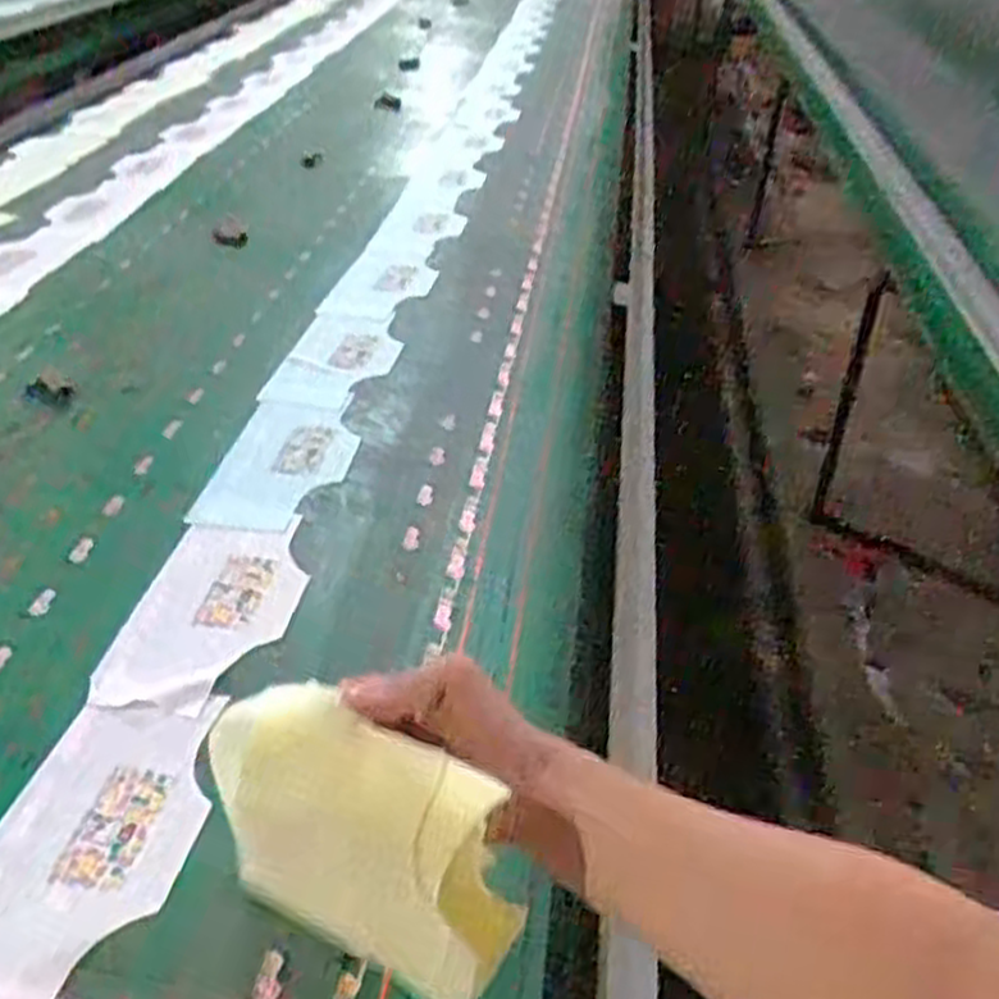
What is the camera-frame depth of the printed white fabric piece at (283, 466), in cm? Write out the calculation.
Edge pixels: (186, 520), (359, 439)
Physical size parallel to the image plane ≈ 21.0 cm
Size in the image = √((359 - 186)² + (520 - 439)²) = 191 px
Focal length ≈ 1010 px
Distance = focal length × physical size / size in the image = 1010 × 21.0 / 191 = 111.0 cm
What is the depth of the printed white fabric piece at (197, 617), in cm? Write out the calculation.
Edge pixels: (295, 519), (167, 710)
Physical size parallel to the image plane ≈ 20.9 cm
Size in the image = √((295 - 167)² + (710 - 519)²) = 230 px
Distance = focal length × physical size / size in the image = 1010 × 20.9 / 230 = 91.8 cm
